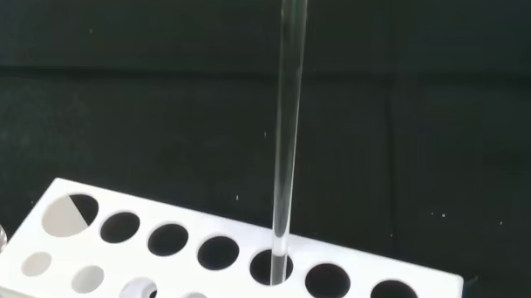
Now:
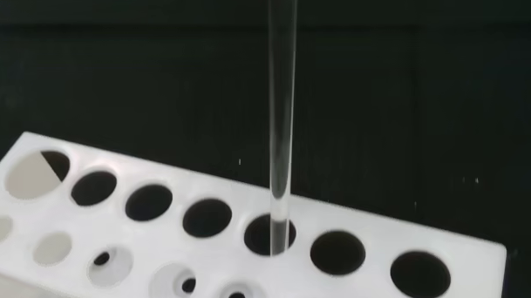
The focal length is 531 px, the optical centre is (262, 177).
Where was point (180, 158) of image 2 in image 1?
[183, 194]
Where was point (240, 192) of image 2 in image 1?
[245, 231]
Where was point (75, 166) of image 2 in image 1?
[103, 208]
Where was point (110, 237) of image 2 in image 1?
[136, 269]
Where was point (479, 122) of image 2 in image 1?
[445, 164]
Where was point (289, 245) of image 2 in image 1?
[287, 275]
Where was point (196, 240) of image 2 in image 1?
[210, 271]
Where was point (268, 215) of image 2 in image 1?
[269, 250]
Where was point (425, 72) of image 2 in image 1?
[398, 119]
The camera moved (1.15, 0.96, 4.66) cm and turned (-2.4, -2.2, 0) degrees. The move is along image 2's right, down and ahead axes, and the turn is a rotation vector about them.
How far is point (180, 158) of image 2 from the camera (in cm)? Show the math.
Same point in image 1: (183, 194)
Lens distortion: small
With the camera's turn undone = (183, 194) rotated by (2.4, 2.2, 0) degrees = (204, 172)
Parallax in x = 204 − 180 = 24 px
Pixels from centre = 204 − 262 = -58 px
Depth = (focal length × move right − pixels from centre × move ahead) / parallax = (531 × 1.15 − (-58) × 4.66) / 24 = (610.65 − (-270.28)) / 24 = 880.93 / 24 = 36.7 cm
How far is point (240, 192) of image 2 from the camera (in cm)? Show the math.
Same point in image 1: (245, 231)
Lens distortion: small
With the camera's turn undone = (245, 231) rotated by (2.4, 2.2, 0) degrees = (265, 209)
Parallax in x = 265 − 240 = 25 px
Pixels from centre = 265 − 262 = 3 px
Depth = (focal length × move right − pixels from centre × move ahead) / parallax = (531 × 1.15 − 3 × 4.66) / 25 = (610.65 − 13.98) / 25 = 596.67 / 25 = 23.9 cm
